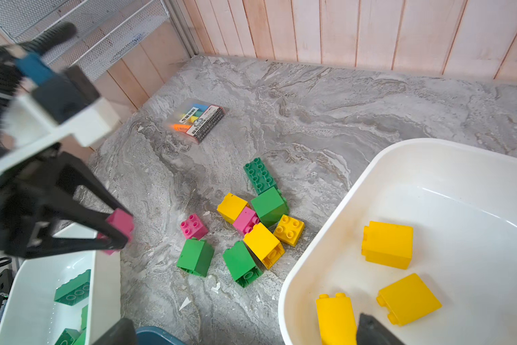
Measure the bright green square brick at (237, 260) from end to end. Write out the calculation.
True size: about 5.0 cm
Opposite edges: (230, 248), (251, 282)
Apparent size = sqrt((251 - 230)^2 + (282 - 248)^2) = 40 px
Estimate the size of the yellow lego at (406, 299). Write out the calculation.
True size: about 4.1 cm
Opposite edges: (388, 309), (429, 289)
Apparent size = sqrt((429 - 388)^2 + (309 - 289)^2) = 46 px
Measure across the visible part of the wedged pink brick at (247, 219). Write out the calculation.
True size: about 3.3 cm
Opposite edges: (237, 229), (255, 212)
Apparent size = sqrt((255 - 237)^2 + (229 - 212)^2) = 25 px
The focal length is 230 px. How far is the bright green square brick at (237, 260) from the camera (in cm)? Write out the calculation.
Distance = focal length * true size / apparent size = 230 * 5.0 / 40 = 28.8 cm
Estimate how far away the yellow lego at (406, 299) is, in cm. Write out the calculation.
Distance = focal length * true size / apparent size = 230 * 4.1 / 46 = 20.5 cm
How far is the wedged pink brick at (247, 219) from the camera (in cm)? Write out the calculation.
Distance = focal length * true size / apparent size = 230 * 3.3 / 25 = 30.4 cm
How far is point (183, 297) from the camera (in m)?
0.318
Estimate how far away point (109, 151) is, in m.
0.620
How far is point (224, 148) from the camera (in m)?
0.451
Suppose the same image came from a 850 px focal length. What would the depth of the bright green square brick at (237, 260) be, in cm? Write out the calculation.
Distance = focal length * true size / apparent size = 850 * 5.0 / 40 = 106.2 cm
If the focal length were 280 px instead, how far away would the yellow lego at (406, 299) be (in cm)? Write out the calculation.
Distance = focal length * true size / apparent size = 280 * 4.1 / 46 = 25.0 cm
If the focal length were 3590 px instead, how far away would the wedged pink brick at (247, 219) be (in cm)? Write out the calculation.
Distance = focal length * true size / apparent size = 3590 * 3.3 / 25 = 473.9 cm
